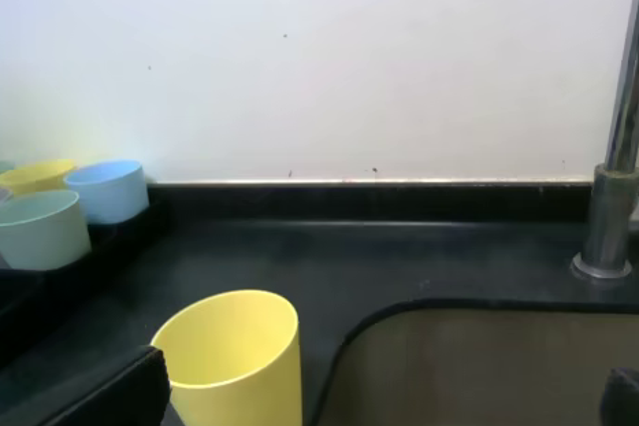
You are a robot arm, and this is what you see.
If the yellow plastic cup located at (x=226, y=341) is pushed straight away from the faucet located at (x=621, y=213), which way does the yellow plastic cup located at (x=226, y=341) slide in the image, left or right?
a: right
b: left
b
Suppose the image is a map with north at the bottom. Is the faucet located at (x=621, y=213) north of the yellow plastic cup located at (x=226, y=341)?
a: no
b: yes
a
Would the faucet located at (x=621, y=213) mostly fit inside a crop of the image's left half?
a: yes
b: no
b
